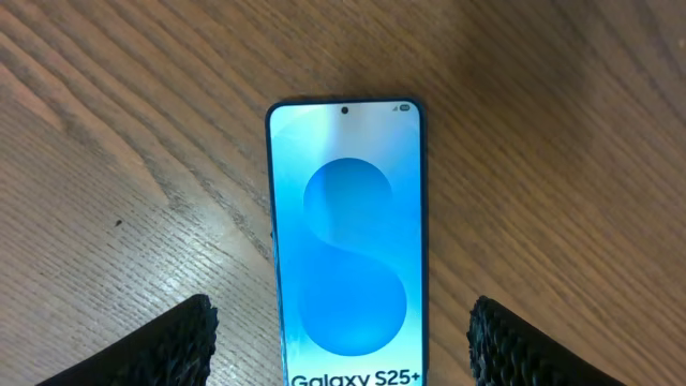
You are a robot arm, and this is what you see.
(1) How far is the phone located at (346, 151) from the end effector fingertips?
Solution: About 8.9 cm.
